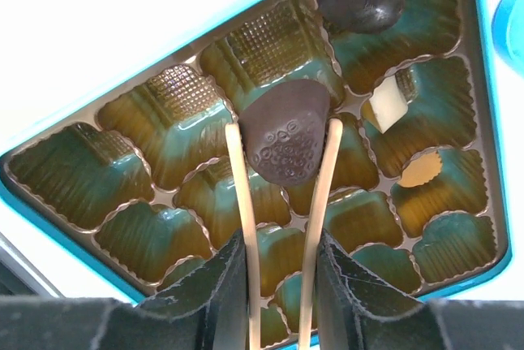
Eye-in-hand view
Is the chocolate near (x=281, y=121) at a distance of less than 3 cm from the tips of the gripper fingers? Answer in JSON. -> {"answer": false}
